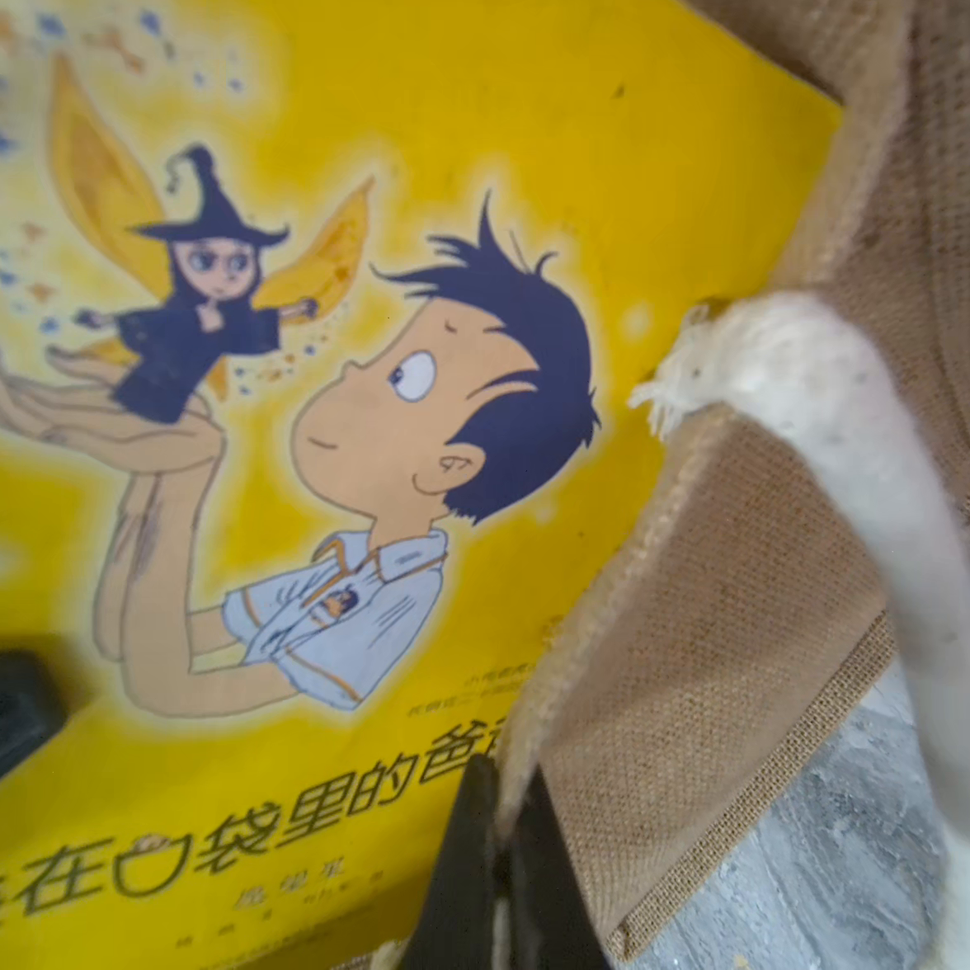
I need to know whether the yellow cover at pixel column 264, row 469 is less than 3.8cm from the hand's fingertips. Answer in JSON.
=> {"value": false}
